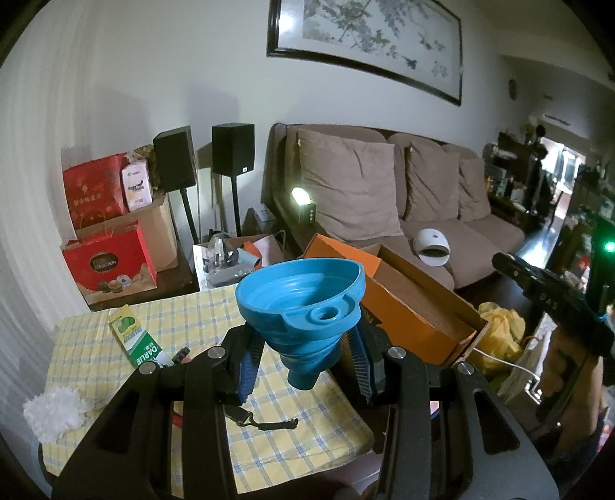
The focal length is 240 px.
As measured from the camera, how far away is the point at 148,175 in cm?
72.5

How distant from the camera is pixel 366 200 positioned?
3.547ft

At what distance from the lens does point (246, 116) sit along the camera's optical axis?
3.371 ft

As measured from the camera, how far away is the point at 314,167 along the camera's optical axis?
1004 millimetres

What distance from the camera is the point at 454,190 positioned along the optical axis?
1.371 m

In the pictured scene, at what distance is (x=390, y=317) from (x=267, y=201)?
3.567ft

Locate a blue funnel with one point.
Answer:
[303, 304]

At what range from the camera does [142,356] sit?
28.4 cm

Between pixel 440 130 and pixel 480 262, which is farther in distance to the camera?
pixel 440 130

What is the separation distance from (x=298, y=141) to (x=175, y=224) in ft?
2.303

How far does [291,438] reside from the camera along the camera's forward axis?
0.243 meters

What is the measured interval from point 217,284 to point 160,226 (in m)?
0.307

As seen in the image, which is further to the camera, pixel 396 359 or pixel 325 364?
pixel 325 364

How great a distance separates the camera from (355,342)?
0.304ft

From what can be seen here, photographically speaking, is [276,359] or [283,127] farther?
[283,127]

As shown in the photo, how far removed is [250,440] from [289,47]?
144.8 cm

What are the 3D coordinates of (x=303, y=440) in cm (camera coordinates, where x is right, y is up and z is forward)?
(-0.2, -25.7, 24.0)

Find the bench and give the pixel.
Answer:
(268, 454)

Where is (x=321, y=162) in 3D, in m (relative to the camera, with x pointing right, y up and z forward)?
(0.072, 0.376, 1.005)
